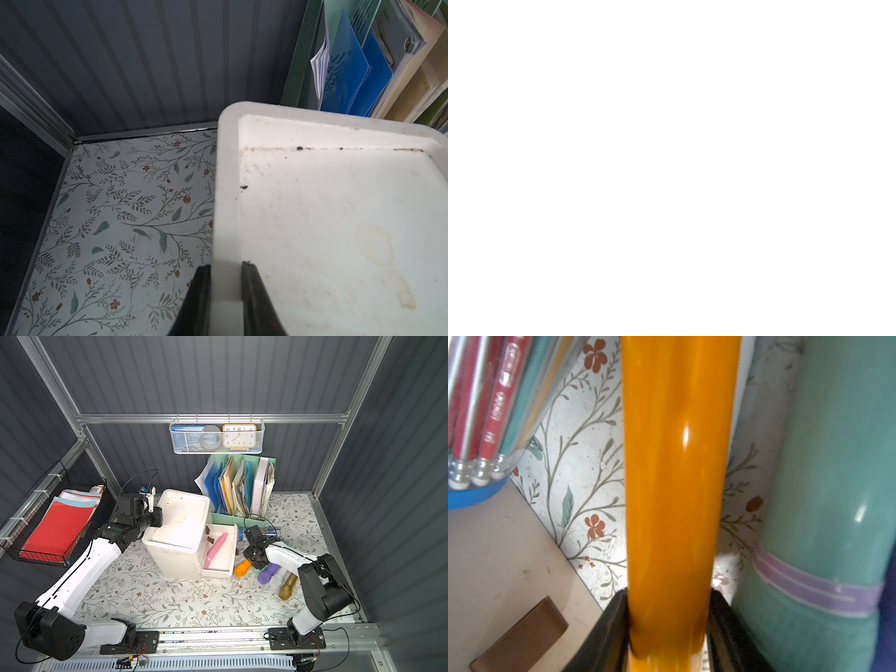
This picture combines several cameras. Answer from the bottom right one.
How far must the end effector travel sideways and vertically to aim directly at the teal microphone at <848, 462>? Right 4.6 cm and up 6.8 cm
